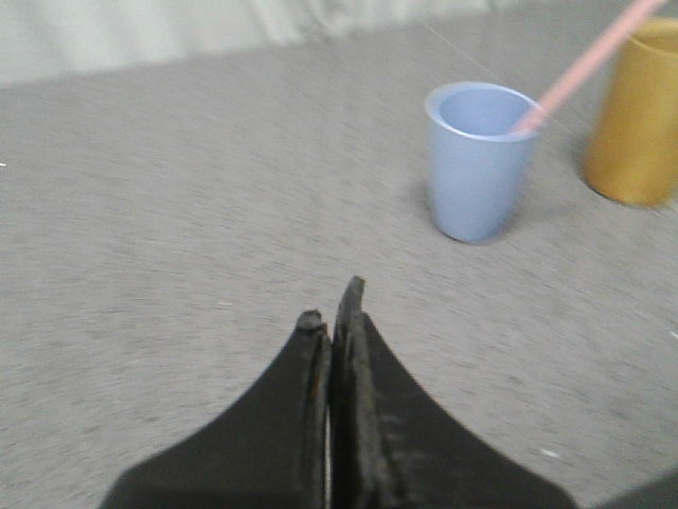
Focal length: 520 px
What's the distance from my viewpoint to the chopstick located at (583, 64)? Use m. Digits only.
0.307
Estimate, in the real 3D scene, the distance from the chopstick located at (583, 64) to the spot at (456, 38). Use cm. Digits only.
46.0
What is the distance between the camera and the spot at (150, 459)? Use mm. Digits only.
62
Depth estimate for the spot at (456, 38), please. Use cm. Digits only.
73.3
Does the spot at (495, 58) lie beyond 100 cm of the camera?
Nope
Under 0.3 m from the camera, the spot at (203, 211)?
Nope
